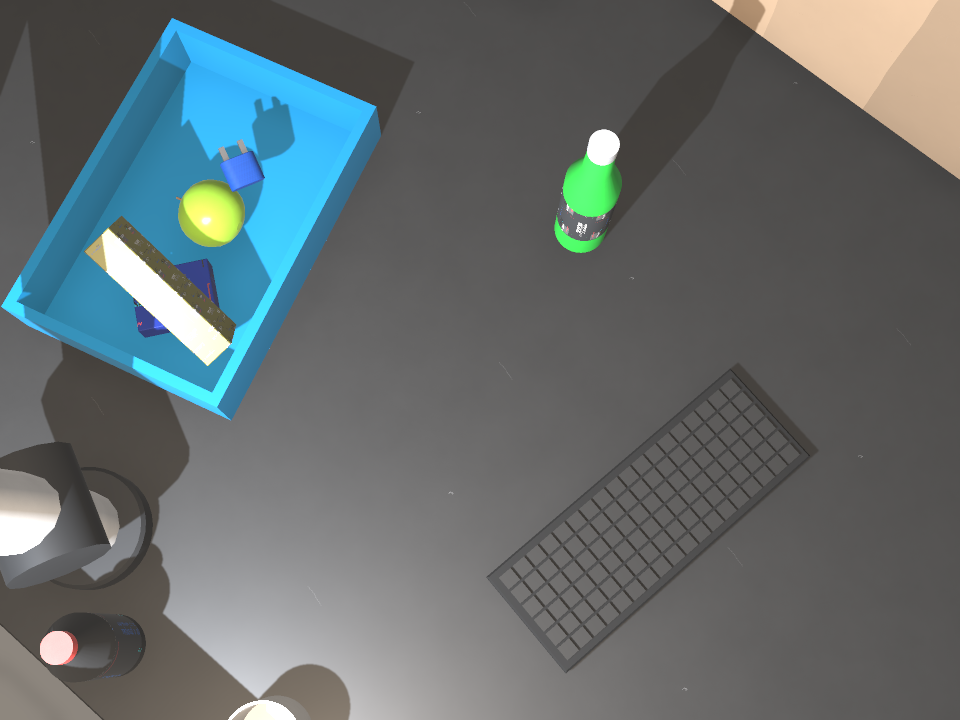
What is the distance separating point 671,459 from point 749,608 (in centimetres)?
17.9

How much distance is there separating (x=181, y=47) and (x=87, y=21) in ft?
0.48

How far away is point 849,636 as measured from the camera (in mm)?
1190

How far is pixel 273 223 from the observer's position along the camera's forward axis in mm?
1289

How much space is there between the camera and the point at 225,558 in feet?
3.94

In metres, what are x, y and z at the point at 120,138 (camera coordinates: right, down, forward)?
(-0.405, -0.250, 1.252)

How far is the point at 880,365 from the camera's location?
1262 mm

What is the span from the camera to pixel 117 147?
49.38 inches

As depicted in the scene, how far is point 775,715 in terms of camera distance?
46.04 inches

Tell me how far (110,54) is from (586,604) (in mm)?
857

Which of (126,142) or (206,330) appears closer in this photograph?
(206,330)

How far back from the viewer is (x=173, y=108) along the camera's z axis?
1322mm

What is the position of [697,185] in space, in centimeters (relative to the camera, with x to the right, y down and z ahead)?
(25.7, -20.6, 131.1)

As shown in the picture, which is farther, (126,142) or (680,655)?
(126,142)

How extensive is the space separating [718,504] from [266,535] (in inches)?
19.39

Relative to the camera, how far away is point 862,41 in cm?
124.1

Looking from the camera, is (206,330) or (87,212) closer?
(206,330)

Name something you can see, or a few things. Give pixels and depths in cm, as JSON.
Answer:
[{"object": "plug", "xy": [241, 168], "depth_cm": 122.1}, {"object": "keyboard", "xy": [647, 519], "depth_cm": 120.3}]
